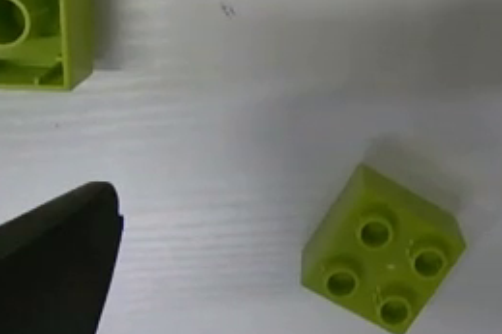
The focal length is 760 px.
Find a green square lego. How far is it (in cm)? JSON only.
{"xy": [381, 251], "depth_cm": 19.3}
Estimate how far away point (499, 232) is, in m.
0.21
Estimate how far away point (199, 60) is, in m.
0.20
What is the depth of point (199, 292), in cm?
21.5
